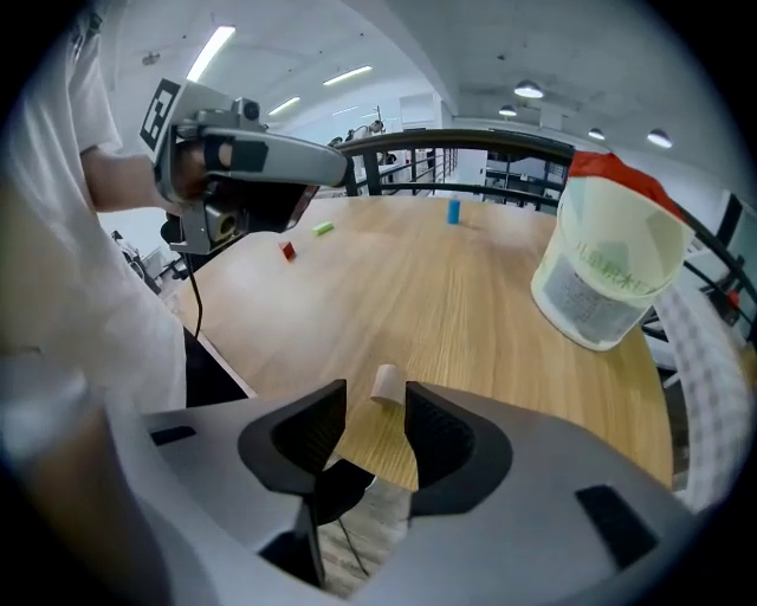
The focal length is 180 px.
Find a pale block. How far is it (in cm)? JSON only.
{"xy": [386, 384], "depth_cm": 16.3}
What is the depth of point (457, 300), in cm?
25.0
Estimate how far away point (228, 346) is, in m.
0.244
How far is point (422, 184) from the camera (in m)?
0.730
